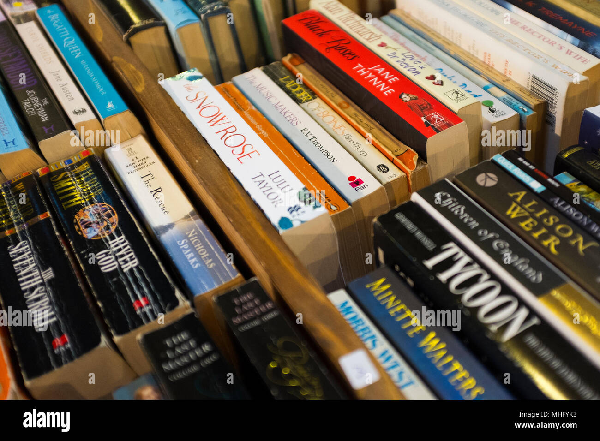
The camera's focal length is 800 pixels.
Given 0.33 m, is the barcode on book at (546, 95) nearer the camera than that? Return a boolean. false
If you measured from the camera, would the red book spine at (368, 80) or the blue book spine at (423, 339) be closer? That would be the blue book spine.
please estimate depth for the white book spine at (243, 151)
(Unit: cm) That's 59.1 cm.
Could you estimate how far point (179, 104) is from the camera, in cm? Depth: 63.2 cm.
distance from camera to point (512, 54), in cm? The camera is 63.6 cm from point (512, 54).
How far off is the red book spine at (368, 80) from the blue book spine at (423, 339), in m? Best guess: 0.225 m.
